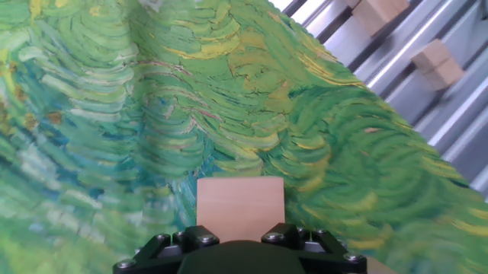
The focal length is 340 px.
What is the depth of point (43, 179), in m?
0.296
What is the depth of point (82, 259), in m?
0.292
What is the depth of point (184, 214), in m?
0.301
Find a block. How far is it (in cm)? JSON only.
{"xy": [435, 54], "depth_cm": 31.1}
